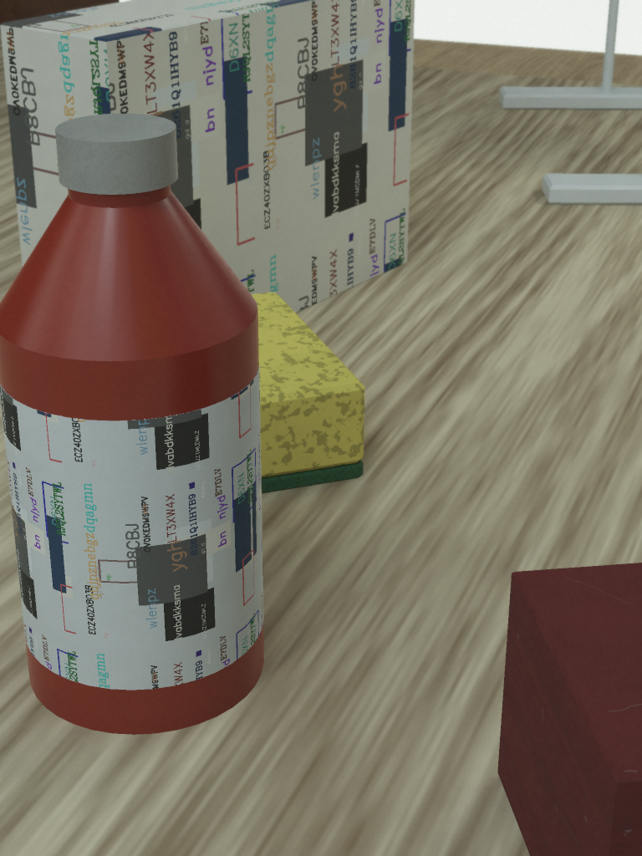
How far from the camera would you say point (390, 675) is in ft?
1.38

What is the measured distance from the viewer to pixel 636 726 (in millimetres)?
296

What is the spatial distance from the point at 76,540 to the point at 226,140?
0.949ft

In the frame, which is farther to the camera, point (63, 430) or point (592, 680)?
point (63, 430)

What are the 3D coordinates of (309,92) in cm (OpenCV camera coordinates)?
(-0.5, -15.3, 65.3)

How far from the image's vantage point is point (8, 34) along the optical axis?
22.68 inches

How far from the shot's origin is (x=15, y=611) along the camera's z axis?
451 mm

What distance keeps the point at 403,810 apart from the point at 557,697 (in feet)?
0.23

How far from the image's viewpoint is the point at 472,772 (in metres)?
0.38

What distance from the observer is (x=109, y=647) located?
0.38m

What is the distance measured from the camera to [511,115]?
1066 millimetres

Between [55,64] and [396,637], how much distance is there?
0.905ft

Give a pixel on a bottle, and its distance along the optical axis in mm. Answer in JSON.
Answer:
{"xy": [133, 445], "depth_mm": 357}

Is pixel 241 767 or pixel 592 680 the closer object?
pixel 592 680

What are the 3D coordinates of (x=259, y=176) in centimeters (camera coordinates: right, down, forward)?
(-2.8, -11.3, 64.0)

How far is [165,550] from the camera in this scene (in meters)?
0.37

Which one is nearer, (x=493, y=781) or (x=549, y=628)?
(x=549, y=628)

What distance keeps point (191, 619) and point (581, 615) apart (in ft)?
0.35
